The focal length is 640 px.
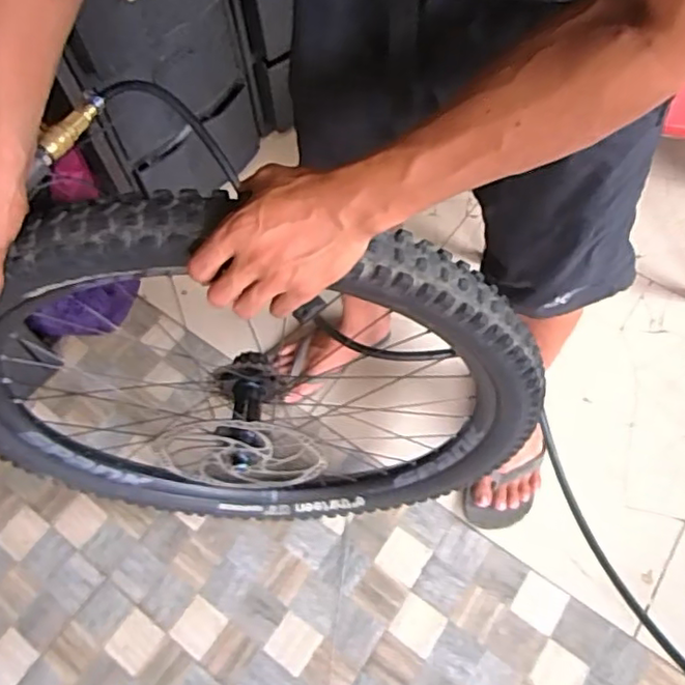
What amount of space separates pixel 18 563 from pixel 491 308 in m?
0.920

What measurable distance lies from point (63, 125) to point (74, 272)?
135 millimetres

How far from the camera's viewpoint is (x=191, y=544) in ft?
3.527

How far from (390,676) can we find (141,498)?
0.451 meters

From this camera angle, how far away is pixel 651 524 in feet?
3.400

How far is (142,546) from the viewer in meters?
1.083

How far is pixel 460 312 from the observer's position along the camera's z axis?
56.3 centimetres

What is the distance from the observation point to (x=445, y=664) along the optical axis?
971 millimetres

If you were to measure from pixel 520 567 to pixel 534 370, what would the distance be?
0.486 m

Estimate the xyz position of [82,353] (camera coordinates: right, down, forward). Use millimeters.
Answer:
(-489, 16, 1221)

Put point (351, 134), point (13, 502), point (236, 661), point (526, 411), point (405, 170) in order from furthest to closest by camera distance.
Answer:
point (13, 502)
point (236, 661)
point (526, 411)
point (351, 134)
point (405, 170)

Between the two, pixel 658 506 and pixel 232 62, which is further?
pixel 232 62

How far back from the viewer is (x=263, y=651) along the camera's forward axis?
100.1 cm

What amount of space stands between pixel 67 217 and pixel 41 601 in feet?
2.540

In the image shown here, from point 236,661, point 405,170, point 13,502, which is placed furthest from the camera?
point 13,502

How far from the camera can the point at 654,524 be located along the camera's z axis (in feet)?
3.400

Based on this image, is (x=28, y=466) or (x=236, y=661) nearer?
(x=28, y=466)

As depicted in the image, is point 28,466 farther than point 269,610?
No

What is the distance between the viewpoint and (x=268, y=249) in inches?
18.32

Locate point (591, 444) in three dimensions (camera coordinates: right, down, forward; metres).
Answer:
(0.404, 0.160, 1.059)

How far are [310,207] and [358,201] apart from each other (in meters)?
0.036

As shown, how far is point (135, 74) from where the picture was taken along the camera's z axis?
1.003 meters

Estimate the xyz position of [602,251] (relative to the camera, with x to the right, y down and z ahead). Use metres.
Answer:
(0.278, -0.100, 0.682)
